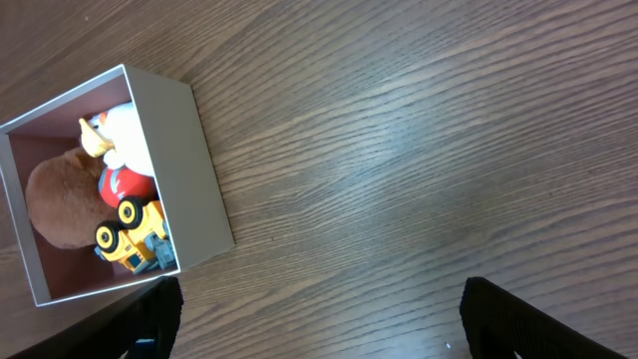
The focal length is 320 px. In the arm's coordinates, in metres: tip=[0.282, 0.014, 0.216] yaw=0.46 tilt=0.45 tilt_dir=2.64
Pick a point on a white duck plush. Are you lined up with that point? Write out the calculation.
White duck plush: pixel (112, 139)
Where the gripper would land: (381, 200)
Offset right in the picture ≈ -0.278 m
Offset up in the picture ≈ 0.060 m
Picture right, in the arm's axes = (cos(yaw), sin(yaw)) = (cos(0.46), sin(0.46)) = (0.896, 0.444)
Picture up, in the arm's axes = (-sin(yaw), cos(yaw)) = (-0.444, 0.896)
Move = offset right × picture right + offset up × picture up = -0.278 × (0.896, 0.444) + 0.060 × (-0.444, 0.896) = (-0.276, -0.070) m
New position = tip + move = (0.282, 0.014) + (-0.276, -0.070) = (0.006, -0.056) m
Length of the move = √((-0.276)² + (-0.070)²) = 0.285 m
Lined up (within 0.02 m)? 0.285 ≥ 0.02, so no
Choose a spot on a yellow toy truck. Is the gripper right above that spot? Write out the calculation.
Yellow toy truck: pixel (132, 238)
Where the gripper would land: (381, 200)
Offset right in the picture ≈ -0.249 m
Offset up in the picture ≈ -0.044 m
Picture right, in the arm's axes = (cos(yaw), sin(yaw)) = (cos(0.46), sin(0.46)) = (0.896, 0.444)
Picture up, in the arm's axes = (-sin(yaw), cos(yaw)) = (-0.444, 0.896)
Move = offset right × picture right + offset up × picture up = -0.249 × (0.896, 0.444) + (-0.044) × (-0.444, 0.896) = (-0.204, -0.150) m
New position = tip + move = (0.282, 0.014) + (-0.204, -0.150) = (0.078, -0.136) m
Length of the move = √((-0.204)² + (-0.150)²) = 0.253 m
Lined up (within 0.02 m)? 0.253 ≥ 0.02, so no
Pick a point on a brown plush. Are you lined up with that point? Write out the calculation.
Brown plush: pixel (67, 207)
Where the gripper would land: (381, 200)
Offset right in the picture ≈ -0.317 m
Offset up in the picture ≈ -0.013 m
Picture right, in the arm's axes = (cos(yaw), sin(yaw)) = (cos(0.46), sin(0.46)) = (0.896, 0.444)
Picture up, in the arm's axes = (-sin(yaw), cos(yaw)) = (-0.444, 0.896)
Move = offset right × picture right + offset up × picture up = -0.317 × (0.896, 0.444) + (-0.013) × (-0.444, 0.896) = (-0.278, -0.152) m
New position = tip + move = (0.282, 0.014) + (-0.278, -0.152) = (0.004, -0.138) m
Length of the move = √((-0.278)² + (-0.152)²) = 0.317 m
Lined up (within 0.02 m)? 0.317 ≥ 0.02, so no
